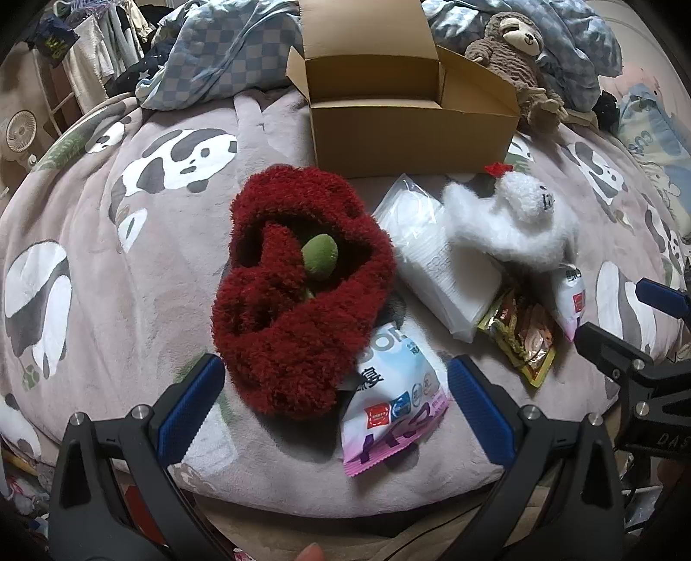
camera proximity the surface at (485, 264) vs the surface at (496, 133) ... surface at (485, 264)
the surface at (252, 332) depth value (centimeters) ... 16.2
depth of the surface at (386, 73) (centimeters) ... 34.3
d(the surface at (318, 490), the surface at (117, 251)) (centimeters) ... 33.3
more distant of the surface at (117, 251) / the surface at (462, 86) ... surface at (462, 86)
